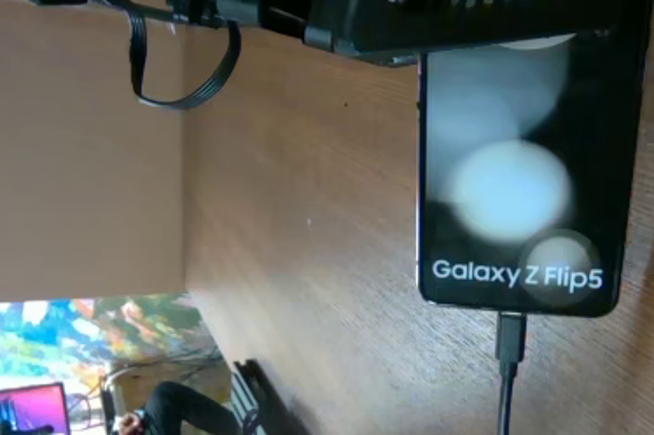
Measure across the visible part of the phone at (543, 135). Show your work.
Actual size ≈ 6.8 cm
Edges: (420, 126), (634, 143)
Size in the image = √((634 - 420)² + (143 - 126)²) = 215 px
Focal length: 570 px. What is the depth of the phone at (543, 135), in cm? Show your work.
Distance from the camera = focal length × actual size / size in the image = 570 × 6.8 / 215 = 18.0 cm
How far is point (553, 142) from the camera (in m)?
0.183
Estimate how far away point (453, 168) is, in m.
0.193
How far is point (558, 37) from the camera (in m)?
0.173
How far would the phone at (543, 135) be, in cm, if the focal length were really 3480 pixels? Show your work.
Distance from the camera = focal length × actual size / size in the image = 3480 × 6.8 / 215 = 110.1 cm
